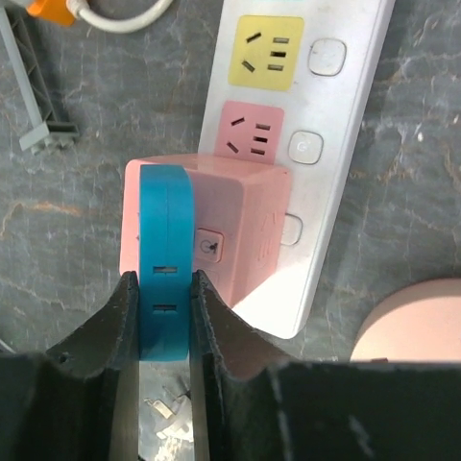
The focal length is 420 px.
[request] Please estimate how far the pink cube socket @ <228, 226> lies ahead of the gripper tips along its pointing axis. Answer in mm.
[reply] 23 millimetres
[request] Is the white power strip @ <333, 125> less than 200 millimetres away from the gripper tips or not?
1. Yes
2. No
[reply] 1.
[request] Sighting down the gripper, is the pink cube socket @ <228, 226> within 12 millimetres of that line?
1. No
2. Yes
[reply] 1.
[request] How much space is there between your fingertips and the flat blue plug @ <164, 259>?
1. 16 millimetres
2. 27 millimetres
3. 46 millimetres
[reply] 2.
